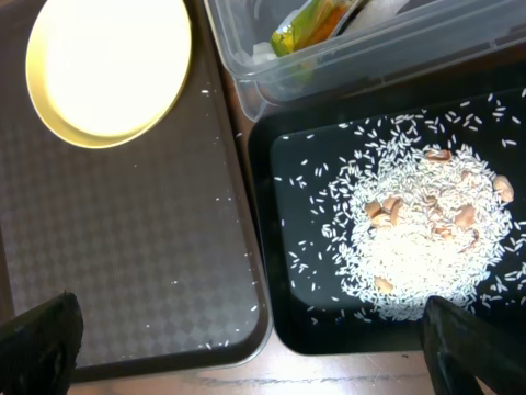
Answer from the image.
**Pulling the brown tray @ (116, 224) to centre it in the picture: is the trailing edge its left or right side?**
Left.

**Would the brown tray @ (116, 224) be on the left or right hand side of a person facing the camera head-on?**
Right.

